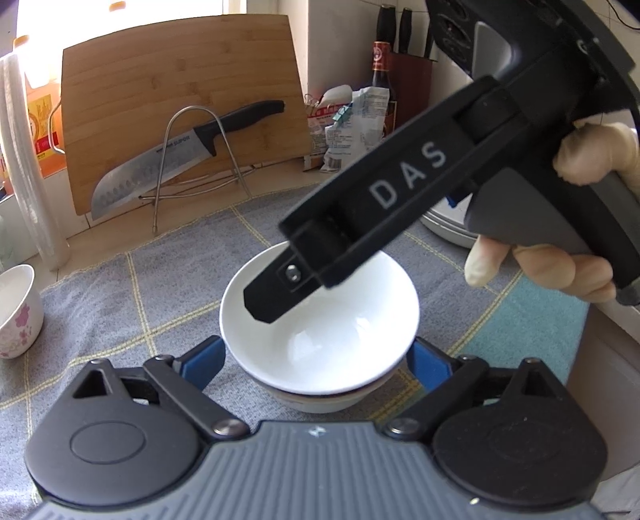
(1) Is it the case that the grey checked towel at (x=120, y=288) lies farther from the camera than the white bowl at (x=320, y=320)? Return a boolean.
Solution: True
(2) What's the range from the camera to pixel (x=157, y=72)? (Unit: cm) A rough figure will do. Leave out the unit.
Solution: 29
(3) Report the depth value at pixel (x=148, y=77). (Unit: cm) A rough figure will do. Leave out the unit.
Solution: 29
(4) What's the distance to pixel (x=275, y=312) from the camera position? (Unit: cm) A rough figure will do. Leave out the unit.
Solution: 12
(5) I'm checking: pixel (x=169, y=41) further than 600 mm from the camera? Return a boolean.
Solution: False
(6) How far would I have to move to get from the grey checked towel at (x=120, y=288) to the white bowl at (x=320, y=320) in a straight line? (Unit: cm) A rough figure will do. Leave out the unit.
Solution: 22
